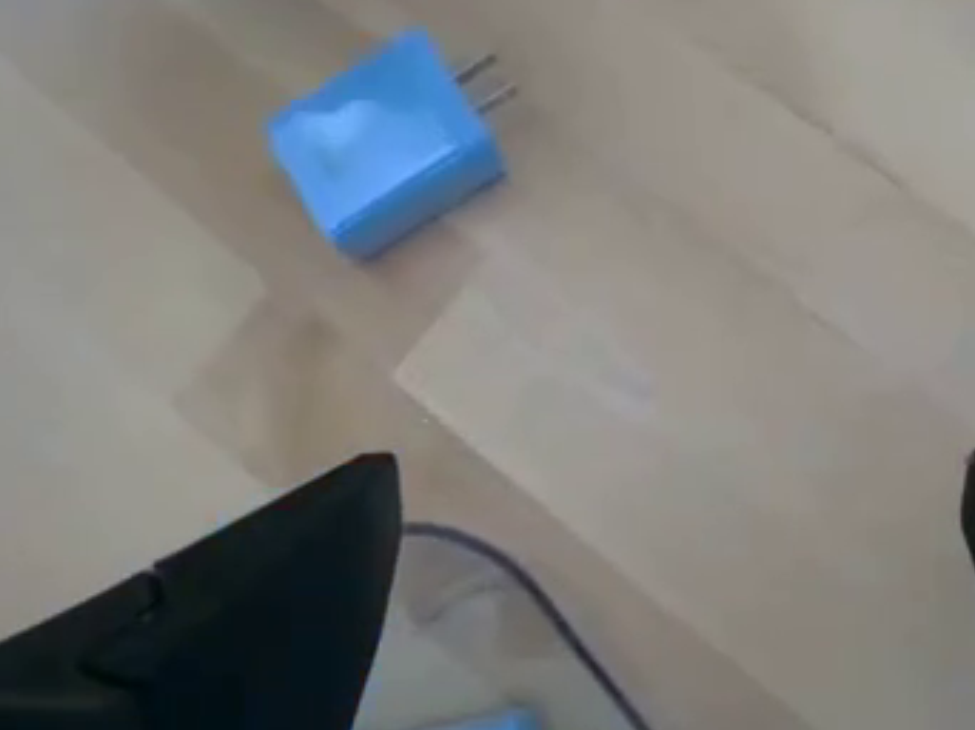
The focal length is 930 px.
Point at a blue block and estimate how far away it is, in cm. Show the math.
Pixel: (386, 144)
Endpoints: (303, 198), (465, 97)
Size in pixels = √((465 - 303)² + (198 - 97)²) = 191 px
Real size ≈ 5.4 cm
Depth = focal length × real size / size in pixels = 930 × 5.4 / 191 = 26.3 cm
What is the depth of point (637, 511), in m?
0.264
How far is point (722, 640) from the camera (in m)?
0.255
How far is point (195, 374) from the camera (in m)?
0.281
